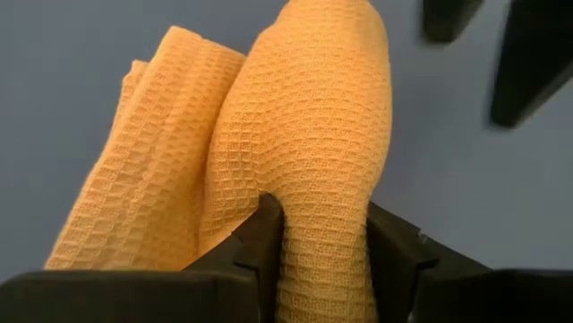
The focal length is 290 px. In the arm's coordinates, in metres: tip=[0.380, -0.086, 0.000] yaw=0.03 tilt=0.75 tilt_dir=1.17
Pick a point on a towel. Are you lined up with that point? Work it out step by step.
Towel: pixel (304, 135)
Going straight down, the gripper lands at: (315, 216)
Offset right in the image ≈ -0.015 m
Offset up in the image ≈ 0.019 m
Image right, in the arm's axes = (cos(yaw), sin(yaw)) = (cos(0.03), sin(0.03)) = (1.000, 0.030)
Image up, in the arm's axes = (-sin(yaw), cos(yaw)) = (-0.030, 1.000)
Move = offset right × image right + offset up × image up = -0.015 × (1.000, 0.030) + 0.019 × (-0.030, 1.000) = (-0.016, 0.019) m
Target = tip + move = (0.380, -0.086) + (-0.016, 0.019) = (0.364, -0.067) m
Length of the move = √((-0.016)² + 0.019²) = 0.025 m
Lined up (within 0.02 m)? 0.025 ≥ 0.02, so no
